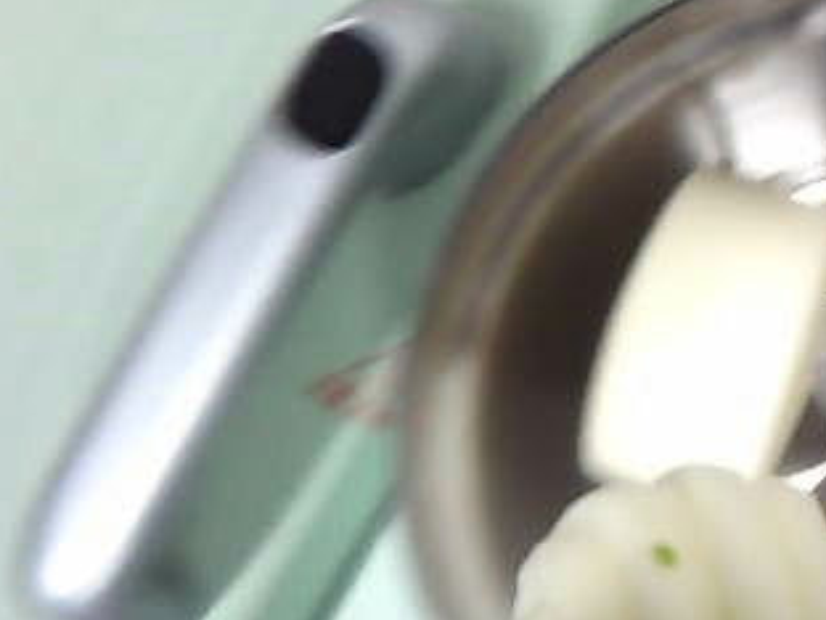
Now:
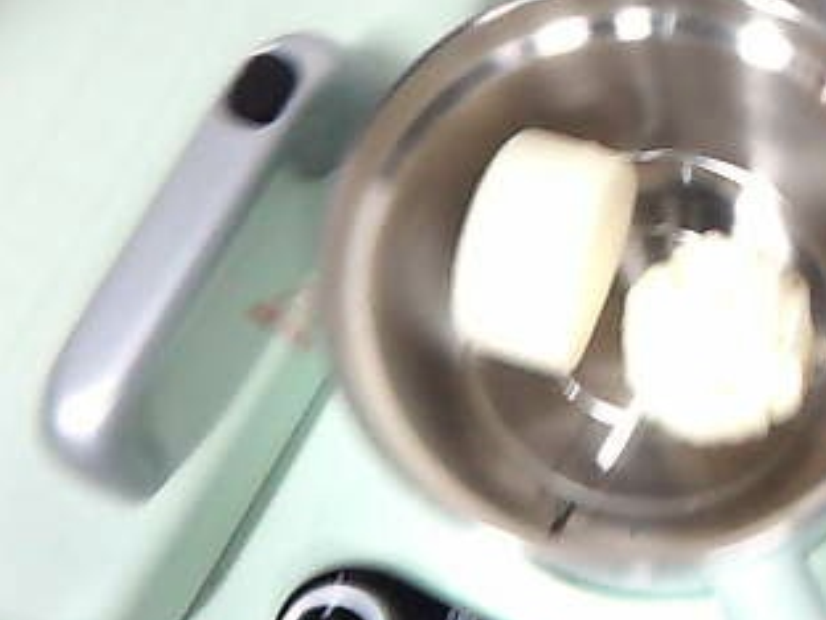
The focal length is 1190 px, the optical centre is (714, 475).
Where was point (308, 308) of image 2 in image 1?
[391, 381]
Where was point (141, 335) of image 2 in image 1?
[156, 463]
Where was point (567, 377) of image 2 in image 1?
hidden
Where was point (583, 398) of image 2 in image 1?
hidden
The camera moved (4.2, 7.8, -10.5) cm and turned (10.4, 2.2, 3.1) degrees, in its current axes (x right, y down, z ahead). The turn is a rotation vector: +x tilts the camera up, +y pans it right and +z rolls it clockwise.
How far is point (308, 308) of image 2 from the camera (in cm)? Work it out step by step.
Match in image 1: (391, 381)
Lens distortion: small
With the camera's turn undone = (391, 381) rotated by (-10.4, -2.2, -3.1) degrees = (341, 617)
Shift in y = 617 − 308 = 309 px
Pixels from centre = 617 − 475 = 142 px
Depth = (focal length × move down − pixels from centre × move ahead) / shift = (1190 × 7.8 − 142 × (-10.5)) / 309 = (9282 − (-1491)) / 309 = 10773 / 309 = 34.9 cm
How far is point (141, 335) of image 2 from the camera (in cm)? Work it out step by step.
Match in image 1: (156, 463)
Lens distortion: small
With the camera's turn undone = (156, 463) rotated by (-10.4, -2.2, -3.1) degrees = (95, 716)
Shift in y = 716 − 335 = 381 px
Pixels from centre = 716 − 475 = 241 px
Depth = (focal length × move down − pixels from centre × move ahead) / shift = (1190 × 7.8 − 241 × (-10.5)) / 381 = (9282 − (-2530.5)) / 381 = 11812.5 / 381 = 31.0 cm
